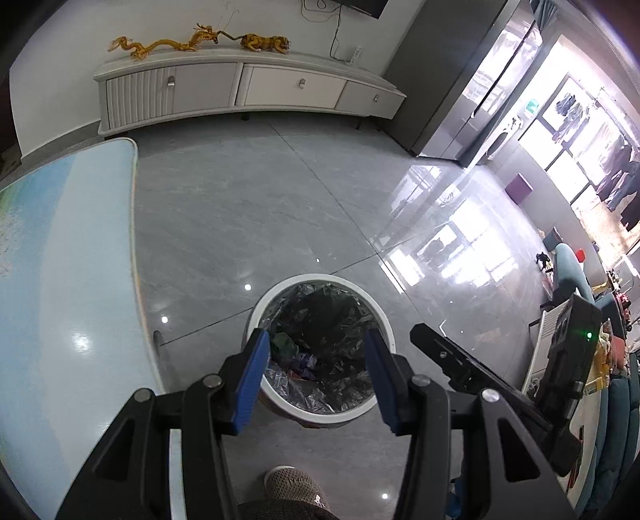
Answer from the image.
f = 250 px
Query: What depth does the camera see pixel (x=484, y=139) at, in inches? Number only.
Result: 67.4
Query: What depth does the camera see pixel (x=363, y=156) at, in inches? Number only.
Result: 51.3
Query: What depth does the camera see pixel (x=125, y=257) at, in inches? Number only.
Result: 5.3
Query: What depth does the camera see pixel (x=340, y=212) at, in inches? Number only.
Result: 37.6
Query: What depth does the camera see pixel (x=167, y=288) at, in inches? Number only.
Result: 22.3
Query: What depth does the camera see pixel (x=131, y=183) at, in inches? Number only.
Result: 6.4
